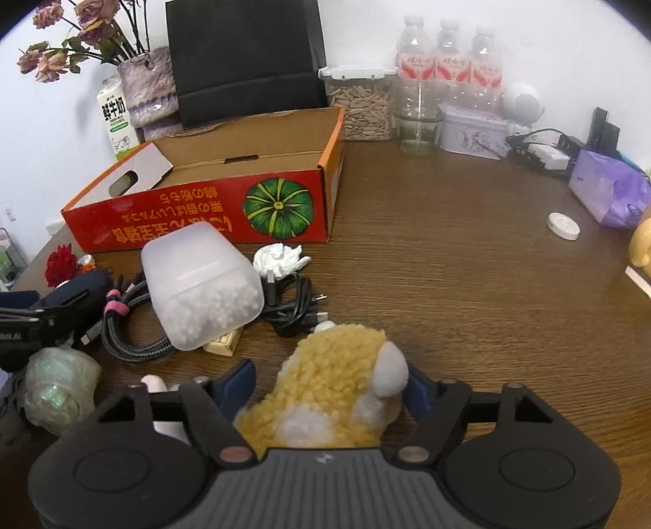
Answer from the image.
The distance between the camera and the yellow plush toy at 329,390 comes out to one hundred six millimetres.
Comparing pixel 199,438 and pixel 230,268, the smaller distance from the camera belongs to pixel 199,438.
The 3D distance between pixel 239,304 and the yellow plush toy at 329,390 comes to eighty-nine millimetres.
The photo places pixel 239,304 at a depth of one hundred seventy-two millimetres.
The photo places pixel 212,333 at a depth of one hundred seventy-one millimetres.
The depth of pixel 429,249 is two hundred forty-two millimetres.
